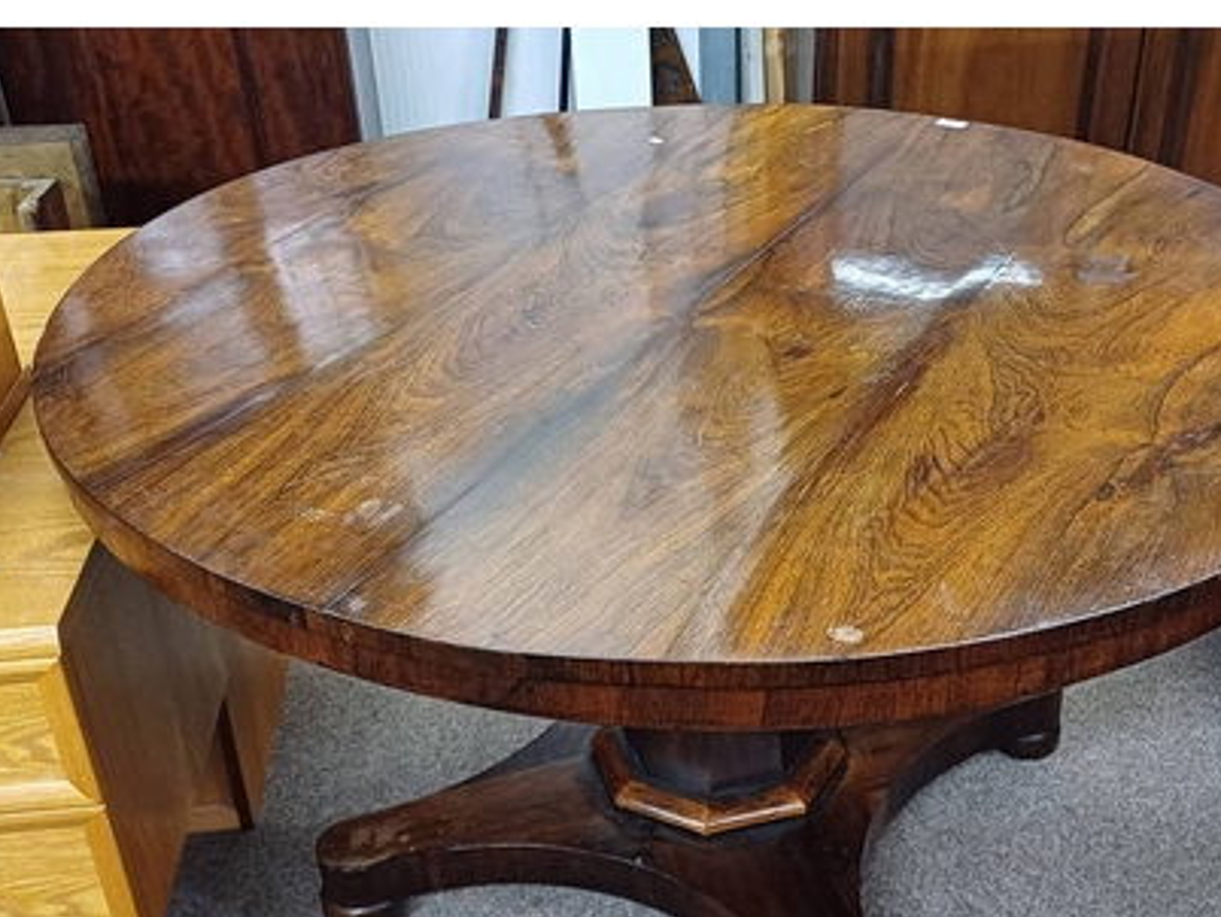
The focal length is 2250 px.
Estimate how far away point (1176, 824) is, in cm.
256.4
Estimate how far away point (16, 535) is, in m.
2.080
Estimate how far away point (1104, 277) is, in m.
2.131
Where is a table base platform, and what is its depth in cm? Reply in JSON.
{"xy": [703, 857], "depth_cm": 237.7}
